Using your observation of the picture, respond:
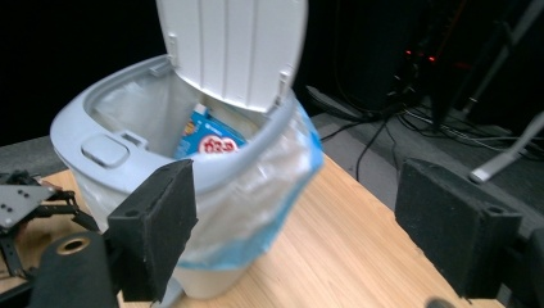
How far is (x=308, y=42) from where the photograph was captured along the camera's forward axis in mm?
1587

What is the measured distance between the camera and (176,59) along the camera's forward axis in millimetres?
324

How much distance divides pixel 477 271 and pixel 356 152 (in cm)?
159.7

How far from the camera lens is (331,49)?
166.9cm

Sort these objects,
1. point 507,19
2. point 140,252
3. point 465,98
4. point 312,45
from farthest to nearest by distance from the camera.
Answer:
point 465,98 > point 312,45 > point 507,19 > point 140,252

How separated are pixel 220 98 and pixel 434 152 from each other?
1684mm

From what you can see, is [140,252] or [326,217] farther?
[326,217]

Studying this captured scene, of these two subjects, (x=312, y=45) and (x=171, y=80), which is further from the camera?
(x=312, y=45)

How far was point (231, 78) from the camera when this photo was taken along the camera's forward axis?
0.987ft

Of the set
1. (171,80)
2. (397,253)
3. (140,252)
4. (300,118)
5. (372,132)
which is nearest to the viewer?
(140,252)

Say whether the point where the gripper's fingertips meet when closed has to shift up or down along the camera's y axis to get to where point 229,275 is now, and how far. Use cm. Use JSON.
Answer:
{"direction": "down", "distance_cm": 14.5}

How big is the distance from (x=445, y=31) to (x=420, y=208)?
211.1 centimetres

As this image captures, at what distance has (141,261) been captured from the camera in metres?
0.065

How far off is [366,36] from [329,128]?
0.568m

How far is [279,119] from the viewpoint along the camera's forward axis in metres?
0.251

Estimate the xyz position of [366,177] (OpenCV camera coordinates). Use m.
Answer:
(0.498, 0.126, 1.463)

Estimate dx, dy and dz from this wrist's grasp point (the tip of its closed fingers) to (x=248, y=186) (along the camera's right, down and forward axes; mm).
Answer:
(-27, 19, 107)

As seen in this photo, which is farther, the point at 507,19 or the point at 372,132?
the point at 372,132

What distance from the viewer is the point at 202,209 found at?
0.203 meters

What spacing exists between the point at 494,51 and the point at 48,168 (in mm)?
2439

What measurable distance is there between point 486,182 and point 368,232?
1.430 metres

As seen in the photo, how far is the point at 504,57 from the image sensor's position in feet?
5.274

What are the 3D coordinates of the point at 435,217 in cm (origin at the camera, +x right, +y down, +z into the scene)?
(4.6, 1.8, 7.8)

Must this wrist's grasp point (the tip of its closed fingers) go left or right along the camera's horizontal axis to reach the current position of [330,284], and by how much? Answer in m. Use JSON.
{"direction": "right", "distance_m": 0.075}

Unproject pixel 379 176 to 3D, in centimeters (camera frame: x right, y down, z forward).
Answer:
(57.0, 12.0, 147.6)

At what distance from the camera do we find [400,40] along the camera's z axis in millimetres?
1510

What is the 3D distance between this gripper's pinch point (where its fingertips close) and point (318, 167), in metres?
0.158
